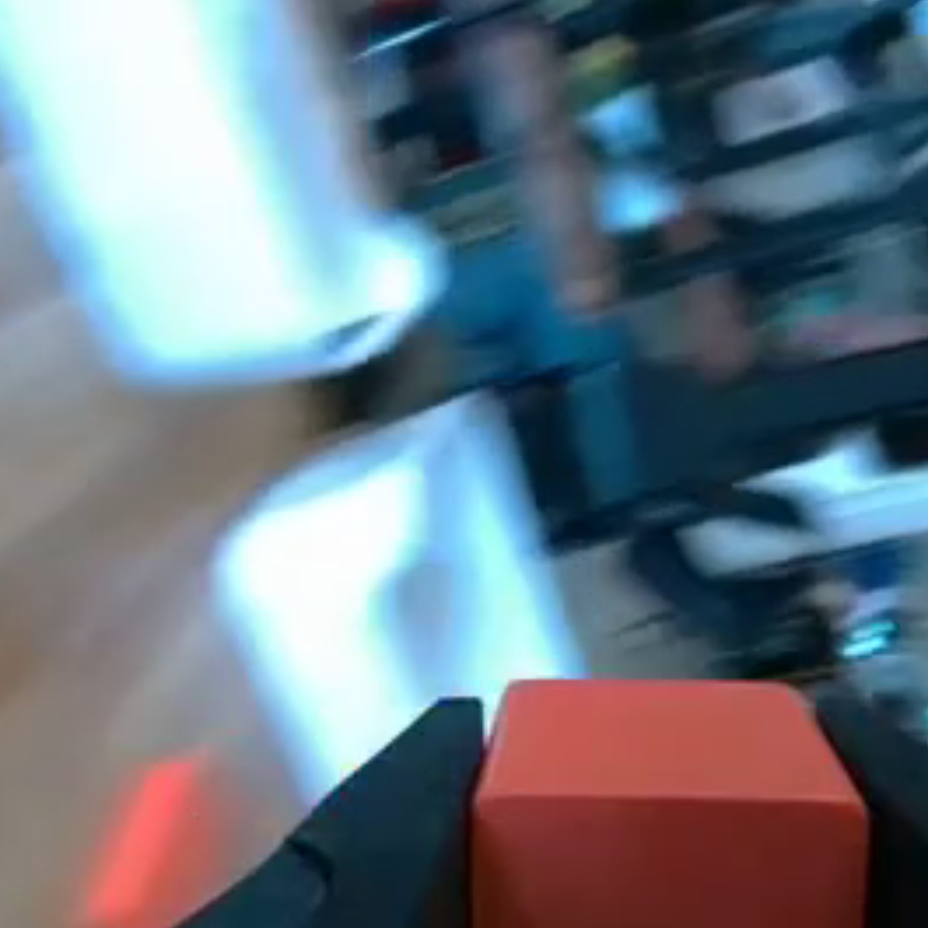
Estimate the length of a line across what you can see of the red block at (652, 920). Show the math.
Physical span ≈ 2.8 cm
Edges: (474, 920), (859, 920)
Span in pixels = 859 − 474 = 385 px
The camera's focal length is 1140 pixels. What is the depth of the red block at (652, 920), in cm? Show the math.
Depth = focal length × physical span / span in pixels = 1140 × 2.8 / 385 = 8.3 cm
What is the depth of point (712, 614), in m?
0.64
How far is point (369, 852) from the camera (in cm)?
7.4
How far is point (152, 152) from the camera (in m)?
0.37
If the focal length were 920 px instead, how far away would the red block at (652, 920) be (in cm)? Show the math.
Depth = focal length × physical span / span in pixels = 920 × 2.8 / 385 = 6.7 cm
